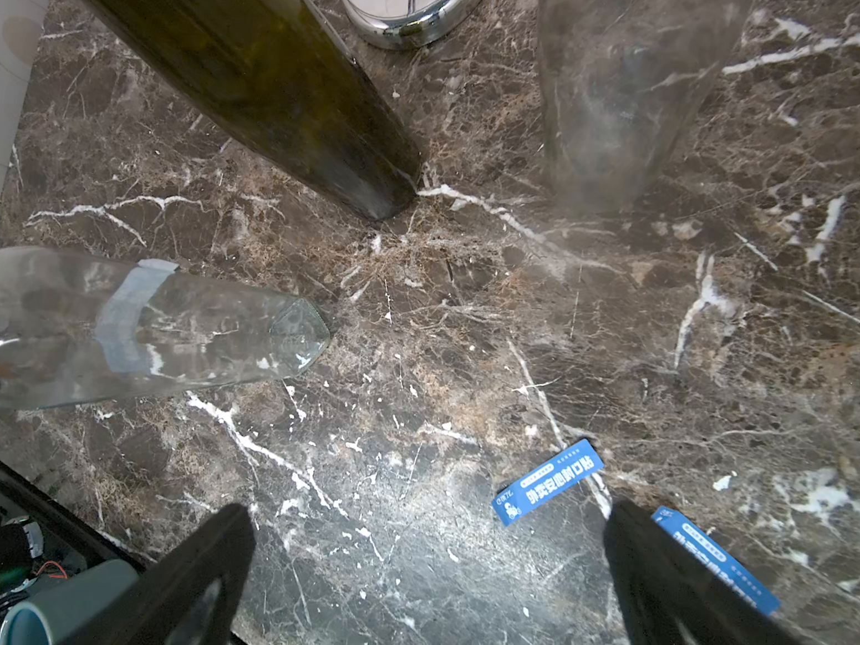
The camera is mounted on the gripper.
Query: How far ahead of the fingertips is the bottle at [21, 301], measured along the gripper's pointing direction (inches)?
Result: 2.7 inches.
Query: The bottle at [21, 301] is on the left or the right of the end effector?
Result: Left.
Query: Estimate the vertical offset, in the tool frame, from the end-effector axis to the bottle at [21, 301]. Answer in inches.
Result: Up: 1.0 inches.
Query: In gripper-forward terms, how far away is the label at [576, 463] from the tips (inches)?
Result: 4.7 inches.
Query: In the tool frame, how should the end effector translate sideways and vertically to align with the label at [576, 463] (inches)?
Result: Right: 3.9 inches, down: 4.3 inches.
